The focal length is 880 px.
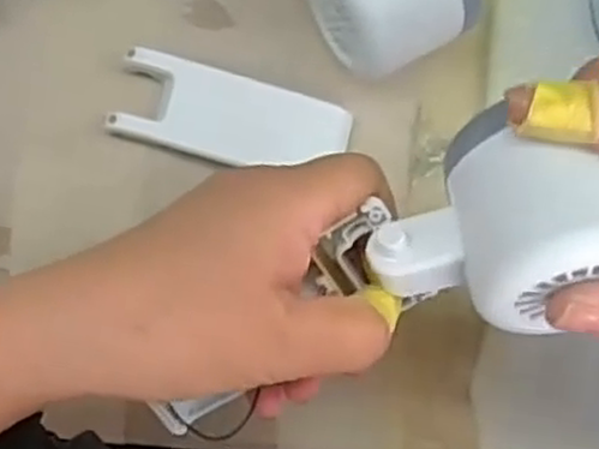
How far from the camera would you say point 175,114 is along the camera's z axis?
1.254 ft

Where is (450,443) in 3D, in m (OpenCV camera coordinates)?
(0.068, 0.099, 0.388)

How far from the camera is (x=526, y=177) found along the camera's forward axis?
0.241 meters

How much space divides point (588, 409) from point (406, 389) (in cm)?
8.3

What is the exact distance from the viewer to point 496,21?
41.7 cm

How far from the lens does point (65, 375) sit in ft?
0.768

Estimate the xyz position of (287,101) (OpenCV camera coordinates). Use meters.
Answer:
(-0.006, -0.052, 0.391)

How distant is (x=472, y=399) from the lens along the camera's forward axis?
1.283 ft

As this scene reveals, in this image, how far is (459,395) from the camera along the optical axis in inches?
15.38

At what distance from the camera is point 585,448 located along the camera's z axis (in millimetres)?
390

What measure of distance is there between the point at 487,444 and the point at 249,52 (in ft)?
0.677

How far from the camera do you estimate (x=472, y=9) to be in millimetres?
367

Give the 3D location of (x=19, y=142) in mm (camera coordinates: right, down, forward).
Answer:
(-123, -35, 384)

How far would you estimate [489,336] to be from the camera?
0.392m

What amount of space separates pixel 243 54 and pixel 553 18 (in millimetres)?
143
